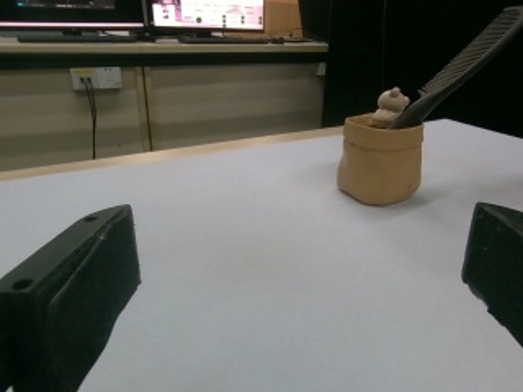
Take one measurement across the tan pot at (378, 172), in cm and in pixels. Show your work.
Actual size ≈ 7.8 cm
Edge pixels: (341, 155), (421, 166)
Apparent size = √((421 - 341)² + (166 - 155)²) = 81 px
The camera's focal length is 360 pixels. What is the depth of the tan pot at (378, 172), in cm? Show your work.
Distance from the camera = focal length × actual size / apparent size = 360 × 7.8 / 81 = 34.7 cm
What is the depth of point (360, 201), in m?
0.357
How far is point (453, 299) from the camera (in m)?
0.233
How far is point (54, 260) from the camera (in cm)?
6.6
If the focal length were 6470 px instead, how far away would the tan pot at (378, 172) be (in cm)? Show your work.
Distance from the camera = focal length × actual size / apparent size = 6470 × 7.8 / 81 = 623.0 cm
